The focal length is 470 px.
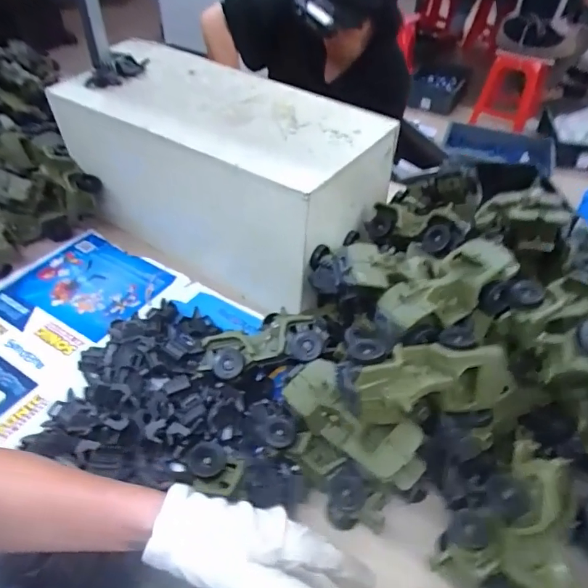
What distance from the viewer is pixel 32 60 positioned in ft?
4.728

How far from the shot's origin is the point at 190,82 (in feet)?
3.000

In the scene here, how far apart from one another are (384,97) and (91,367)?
1090mm

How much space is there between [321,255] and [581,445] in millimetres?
423

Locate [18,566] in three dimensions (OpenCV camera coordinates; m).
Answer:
(-0.304, 0.300, 0.520)

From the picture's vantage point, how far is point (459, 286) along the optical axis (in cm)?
59.3

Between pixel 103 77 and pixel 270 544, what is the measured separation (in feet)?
2.912

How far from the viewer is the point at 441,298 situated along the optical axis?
61.0 cm

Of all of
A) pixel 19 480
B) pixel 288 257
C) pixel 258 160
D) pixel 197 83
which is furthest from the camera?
pixel 197 83

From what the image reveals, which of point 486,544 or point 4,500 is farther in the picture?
point 486,544

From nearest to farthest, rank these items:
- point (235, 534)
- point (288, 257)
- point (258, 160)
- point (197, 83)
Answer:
point (235, 534) → point (258, 160) → point (288, 257) → point (197, 83)

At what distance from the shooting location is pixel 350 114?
82.3cm

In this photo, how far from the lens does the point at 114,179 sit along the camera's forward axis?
3.015ft

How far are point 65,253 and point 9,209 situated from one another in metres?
0.133

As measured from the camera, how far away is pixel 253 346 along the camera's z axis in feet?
2.229

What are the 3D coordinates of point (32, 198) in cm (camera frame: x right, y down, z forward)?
(-50.5, -18.5, 91.1)

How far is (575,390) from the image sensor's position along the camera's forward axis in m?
0.570

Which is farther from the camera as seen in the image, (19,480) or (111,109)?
(111,109)

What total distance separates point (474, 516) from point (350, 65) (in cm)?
111.3

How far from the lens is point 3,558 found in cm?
53.2

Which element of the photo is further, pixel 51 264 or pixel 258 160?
pixel 51 264

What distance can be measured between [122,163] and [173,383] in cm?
43.2

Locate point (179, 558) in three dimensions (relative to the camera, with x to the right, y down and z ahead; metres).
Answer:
(-0.079, 0.182, 0.325)
